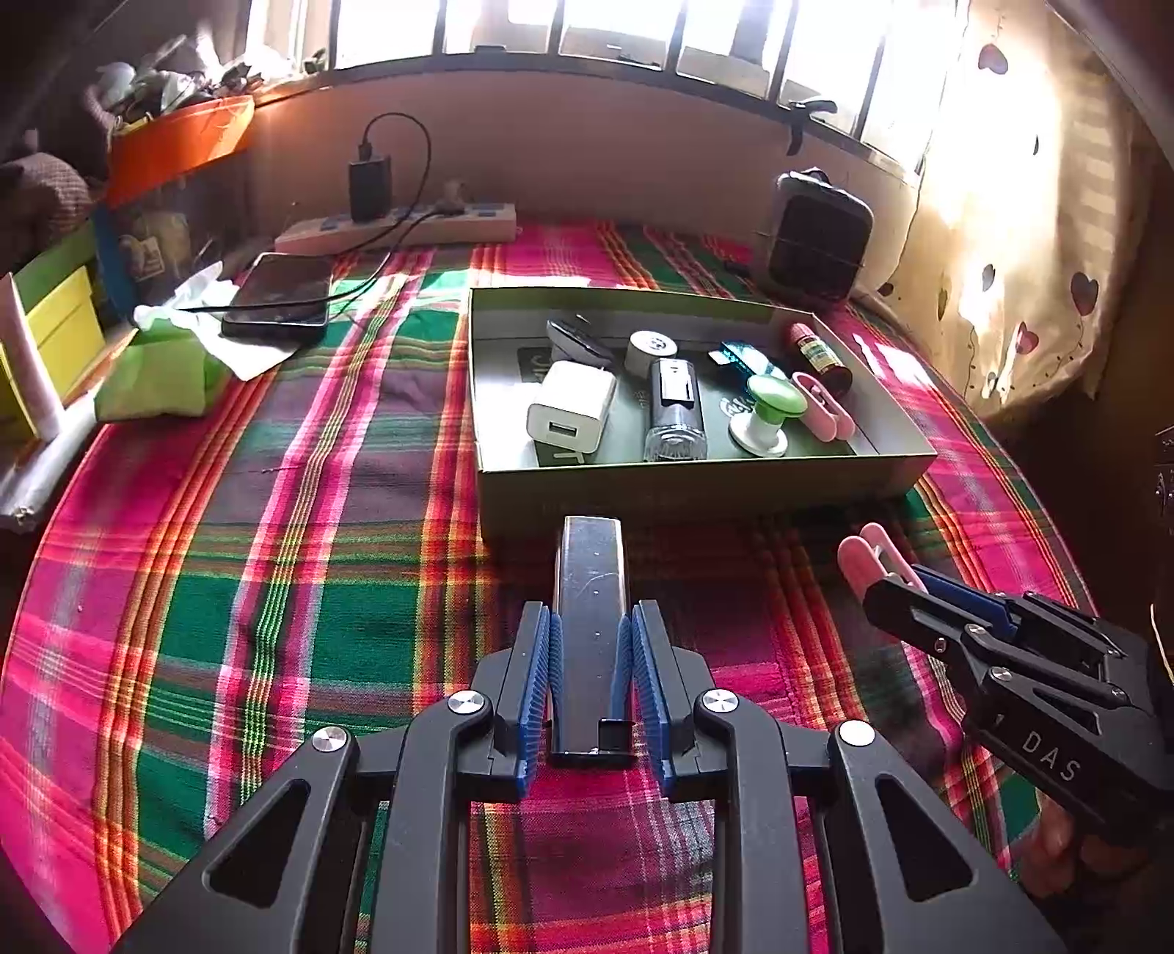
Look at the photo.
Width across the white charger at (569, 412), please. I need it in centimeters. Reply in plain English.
The physical width of the white charger at (569, 412) comes out to 3.1 centimeters.
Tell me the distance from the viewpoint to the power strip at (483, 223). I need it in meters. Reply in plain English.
The z-distance from the camera to the power strip at (483, 223) is 0.376 meters.
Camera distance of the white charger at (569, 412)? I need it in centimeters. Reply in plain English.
In this image, the depth of the white charger at (569, 412) is roughly 18.9 centimeters.
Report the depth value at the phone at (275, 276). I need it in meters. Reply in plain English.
The phone at (275, 276) sits 0.262 meters from the camera.
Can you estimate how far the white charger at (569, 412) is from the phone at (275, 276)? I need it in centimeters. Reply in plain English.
Between the phone at (275, 276) and the white charger at (569, 412), the distance is 28.4 centimeters.
